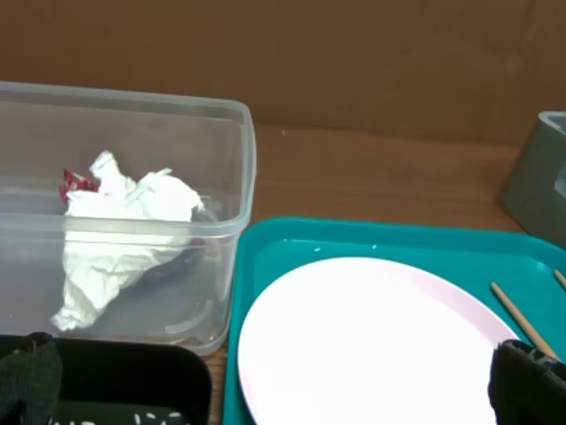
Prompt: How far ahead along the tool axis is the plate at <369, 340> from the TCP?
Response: 6.3 in

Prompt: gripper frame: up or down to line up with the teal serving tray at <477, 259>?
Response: down

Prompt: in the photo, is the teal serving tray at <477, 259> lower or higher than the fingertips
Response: higher

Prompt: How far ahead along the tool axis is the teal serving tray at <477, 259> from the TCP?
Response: 10.5 in

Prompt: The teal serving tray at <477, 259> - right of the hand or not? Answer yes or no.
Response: yes

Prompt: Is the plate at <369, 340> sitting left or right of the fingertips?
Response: right

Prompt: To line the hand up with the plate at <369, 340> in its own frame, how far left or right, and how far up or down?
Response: 2.5 in to the right, then 5.8 in down

